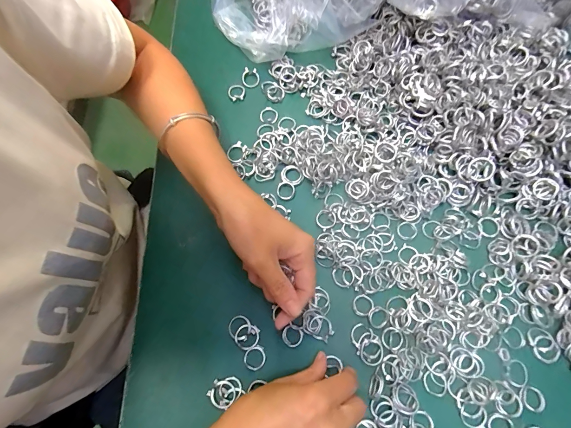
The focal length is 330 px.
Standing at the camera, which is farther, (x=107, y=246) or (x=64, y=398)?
(x=64, y=398)

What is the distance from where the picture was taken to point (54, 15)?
231mm

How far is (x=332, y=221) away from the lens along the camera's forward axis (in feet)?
1.15

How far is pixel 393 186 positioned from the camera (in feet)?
1.13

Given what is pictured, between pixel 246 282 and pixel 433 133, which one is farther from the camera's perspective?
pixel 433 133

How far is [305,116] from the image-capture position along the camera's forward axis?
0.40 meters

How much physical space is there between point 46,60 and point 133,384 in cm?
27.0

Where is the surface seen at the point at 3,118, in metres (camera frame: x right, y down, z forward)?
(-0.167, -0.057, 0.195)

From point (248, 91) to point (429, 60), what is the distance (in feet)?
0.71

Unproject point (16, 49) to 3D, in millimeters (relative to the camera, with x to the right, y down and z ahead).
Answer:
(-171, -104, 209)

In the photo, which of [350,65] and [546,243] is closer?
[546,243]

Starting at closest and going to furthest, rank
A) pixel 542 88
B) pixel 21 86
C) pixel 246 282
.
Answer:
pixel 21 86, pixel 246 282, pixel 542 88

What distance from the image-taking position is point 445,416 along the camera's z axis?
11.28 inches

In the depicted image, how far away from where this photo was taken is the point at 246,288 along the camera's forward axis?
1.062 ft

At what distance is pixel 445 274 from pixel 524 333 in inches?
3.43

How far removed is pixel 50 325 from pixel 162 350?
0.11 meters

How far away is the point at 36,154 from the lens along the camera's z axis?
210 millimetres

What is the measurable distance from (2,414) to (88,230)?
0.392ft

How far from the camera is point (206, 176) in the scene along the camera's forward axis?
0.897 ft

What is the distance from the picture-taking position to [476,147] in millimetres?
360

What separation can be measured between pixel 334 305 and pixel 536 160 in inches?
9.98

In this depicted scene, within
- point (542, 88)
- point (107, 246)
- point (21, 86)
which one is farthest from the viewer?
point (542, 88)

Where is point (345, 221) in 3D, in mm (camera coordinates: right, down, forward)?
(63, 8, 346)
